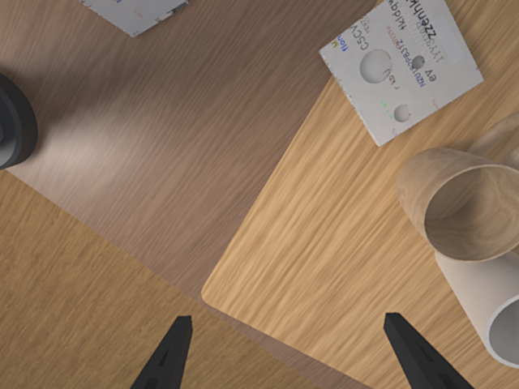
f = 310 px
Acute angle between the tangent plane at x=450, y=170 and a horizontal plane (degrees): 89
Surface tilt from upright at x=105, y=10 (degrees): 17
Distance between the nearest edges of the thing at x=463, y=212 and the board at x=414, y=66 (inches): 1.0
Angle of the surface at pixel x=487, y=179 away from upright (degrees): 4
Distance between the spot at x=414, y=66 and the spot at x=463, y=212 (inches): 5.0
